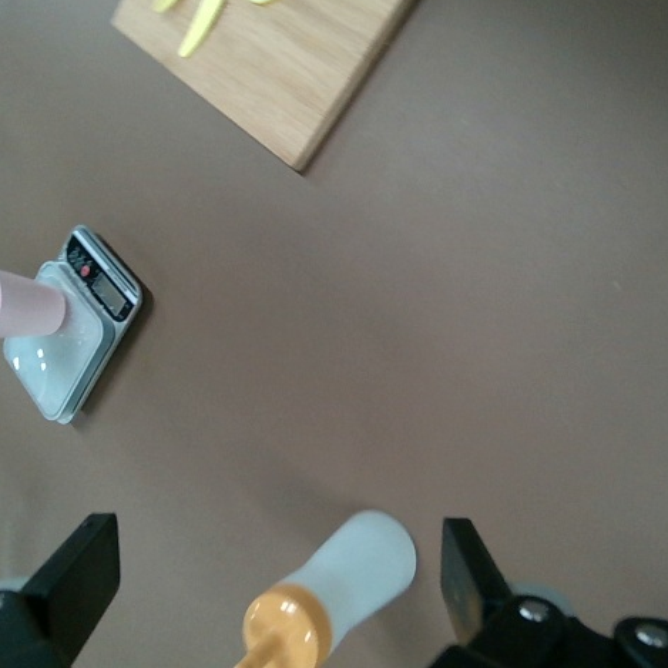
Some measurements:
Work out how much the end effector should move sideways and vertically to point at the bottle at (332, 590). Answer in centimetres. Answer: right: 2.0; down: 13.1
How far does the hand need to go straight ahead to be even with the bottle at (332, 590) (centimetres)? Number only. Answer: 17.8
